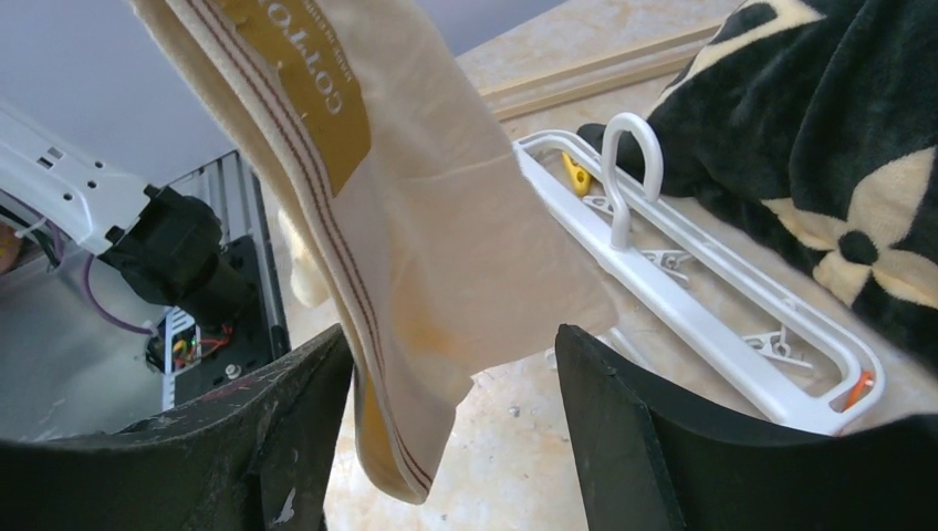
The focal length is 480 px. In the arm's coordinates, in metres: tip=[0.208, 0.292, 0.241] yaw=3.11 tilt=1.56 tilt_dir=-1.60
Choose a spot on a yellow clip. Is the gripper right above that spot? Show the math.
Yellow clip: pixel (581, 177)
Where the gripper would land: (456, 334)
Error right in the image ≈ 0.068 m
Error up in the image ≈ 0.295 m
Image right, in the arm's axes = (cos(yaw), sin(yaw)) = (cos(3.11), sin(3.11)) = (-1.000, 0.032)
Image up, in the arm's axes = (-sin(yaw), cos(yaw)) = (-0.032, -1.000)
Move = error right × image right + error up × image up = 0.068 × (-1.000, 0.032) + 0.295 × (-0.032, -1.000) = (-0.077, -0.293) m
New position = tip + move = (0.208, 0.292) + (-0.077, -0.293) = (0.131, -0.001) m
Distance to move = √((-0.077)² + (-0.293)²) = 0.303 m
Lined up (within 0.02 m)? 0.303 ≥ 0.02, so no
